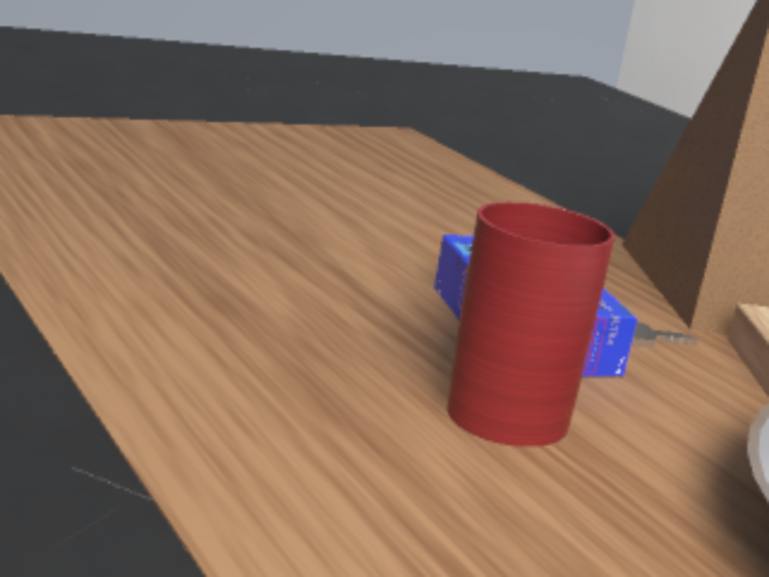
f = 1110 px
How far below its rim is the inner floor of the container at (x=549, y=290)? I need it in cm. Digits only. 5.9
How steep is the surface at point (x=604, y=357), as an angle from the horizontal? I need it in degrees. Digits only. 90
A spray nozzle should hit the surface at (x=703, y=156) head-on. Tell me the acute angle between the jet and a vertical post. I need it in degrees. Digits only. 90
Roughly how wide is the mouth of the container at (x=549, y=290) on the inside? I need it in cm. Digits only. 3.8
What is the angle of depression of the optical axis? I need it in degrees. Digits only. 20
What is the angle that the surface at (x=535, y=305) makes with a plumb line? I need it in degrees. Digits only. 0
